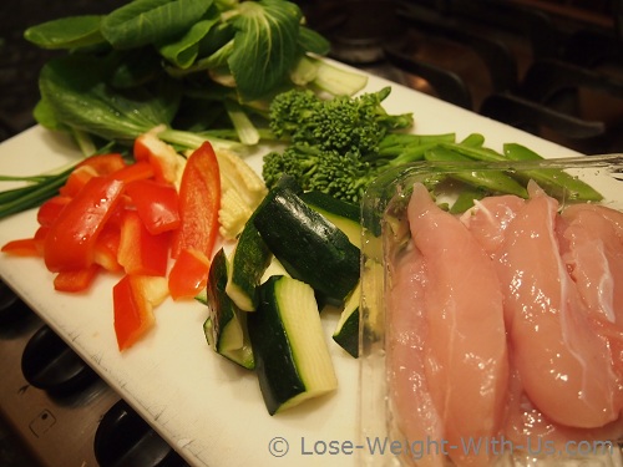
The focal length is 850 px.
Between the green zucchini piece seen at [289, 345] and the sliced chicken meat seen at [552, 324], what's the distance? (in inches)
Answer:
Best guess: 5.1in.
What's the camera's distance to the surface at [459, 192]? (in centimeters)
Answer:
It's roughly 49.0cm from the lens.
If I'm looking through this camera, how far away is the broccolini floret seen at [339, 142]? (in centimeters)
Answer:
53.6cm or so.
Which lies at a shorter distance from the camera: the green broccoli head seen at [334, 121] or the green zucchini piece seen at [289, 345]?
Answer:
The green zucchini piece, I think.
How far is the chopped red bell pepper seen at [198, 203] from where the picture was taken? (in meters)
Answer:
About 0.533m from the camera.
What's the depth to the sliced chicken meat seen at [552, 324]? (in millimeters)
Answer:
Close to 404mm.
